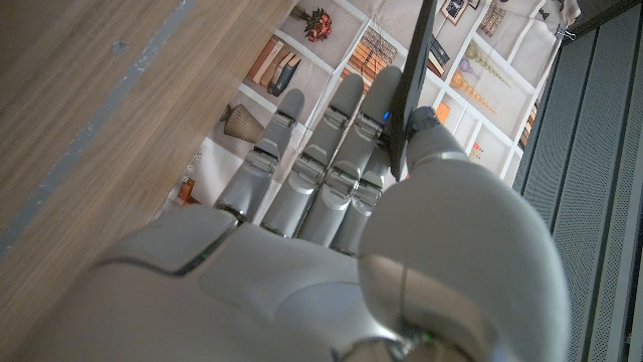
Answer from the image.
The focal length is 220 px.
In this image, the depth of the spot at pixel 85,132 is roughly 23.0 cm.
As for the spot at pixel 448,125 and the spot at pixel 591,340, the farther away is the spot at pixel 591,340.
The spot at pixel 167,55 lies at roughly 27.9 cm from the camera.
